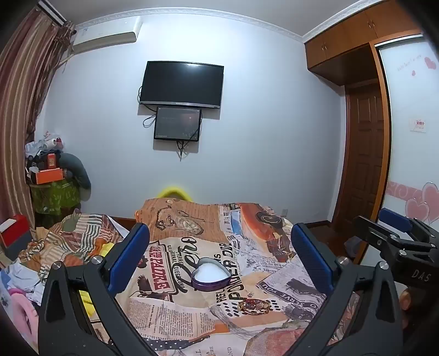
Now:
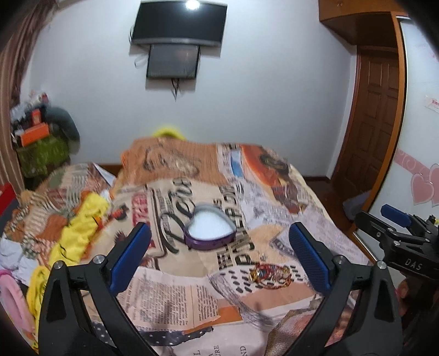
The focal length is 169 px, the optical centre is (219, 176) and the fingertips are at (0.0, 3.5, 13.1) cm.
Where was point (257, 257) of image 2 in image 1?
[245, 294]
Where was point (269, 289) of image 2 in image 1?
[252, 315]
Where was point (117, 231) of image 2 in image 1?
[139, 275]
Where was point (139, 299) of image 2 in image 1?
[159, 320]
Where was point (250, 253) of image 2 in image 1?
[240, 292]
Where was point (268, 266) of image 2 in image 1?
[253, 300]
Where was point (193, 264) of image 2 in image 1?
[197, 300]
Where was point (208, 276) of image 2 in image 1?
[209, 307]
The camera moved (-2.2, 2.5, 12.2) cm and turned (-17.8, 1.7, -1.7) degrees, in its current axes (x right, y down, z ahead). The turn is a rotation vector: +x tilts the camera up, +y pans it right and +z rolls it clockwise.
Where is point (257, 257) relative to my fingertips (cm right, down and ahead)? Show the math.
Match in image 1: (245, 294)
Lens distortion: too large to triangulate
Depth by eye ≈ 25.7 cm
Right of the camera ≈ 6.4 cm
Down from the camera ≈ 13.7 cm
Offset = (right, down, depth) - fingertips = (6.4, 13.7, 25.7) - (0.0, 3.5, 13.1) = (6.4, 10.2, 12.6) cm
Would closing now pinch that exact spot? no
